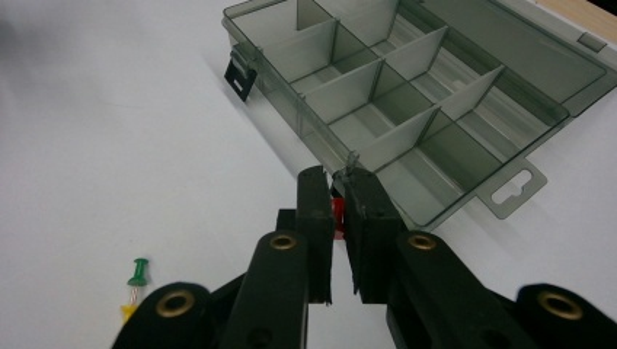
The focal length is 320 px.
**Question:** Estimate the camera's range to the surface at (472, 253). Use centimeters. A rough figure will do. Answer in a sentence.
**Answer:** The surface at (472, 253) has a depth from the camera of 18cm.

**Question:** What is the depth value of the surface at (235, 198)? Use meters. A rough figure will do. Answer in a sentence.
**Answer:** From where the picture was taken, the surface at (235, 198) is about 0.19m away.

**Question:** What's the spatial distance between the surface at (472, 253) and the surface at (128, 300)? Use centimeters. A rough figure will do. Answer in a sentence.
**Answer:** Taking depth into account, the surface at (472, 253) and the surface at (128, 300) are 19cm apart.

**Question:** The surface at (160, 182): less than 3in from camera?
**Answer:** no

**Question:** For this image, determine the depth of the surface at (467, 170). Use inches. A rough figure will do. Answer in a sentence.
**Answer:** In this image, the depth of the surface at (467, 170) is roughly 8in.

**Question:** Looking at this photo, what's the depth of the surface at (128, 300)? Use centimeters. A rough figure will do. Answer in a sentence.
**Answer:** The surface at (128, 300) sits 16cm from the camera.

